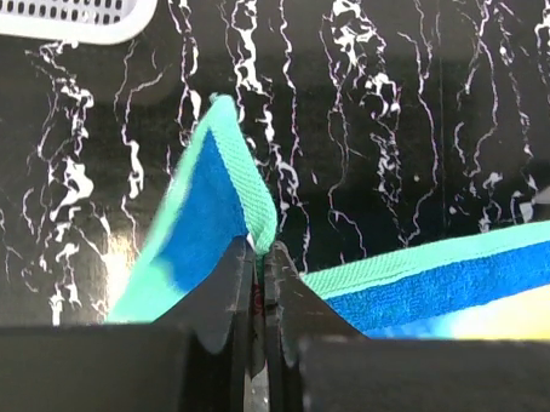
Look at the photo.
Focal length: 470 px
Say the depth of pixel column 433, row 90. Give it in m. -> Maybe 0.470 m.
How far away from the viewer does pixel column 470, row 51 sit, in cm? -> Estimated at 47.4 cm.
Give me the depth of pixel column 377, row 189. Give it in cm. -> Its depth is about 46.3 cm.
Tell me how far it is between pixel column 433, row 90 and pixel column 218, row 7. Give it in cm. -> The distance is about 22.6 cm.
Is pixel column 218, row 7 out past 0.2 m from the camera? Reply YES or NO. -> YES
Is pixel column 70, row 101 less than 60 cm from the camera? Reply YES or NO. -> YES
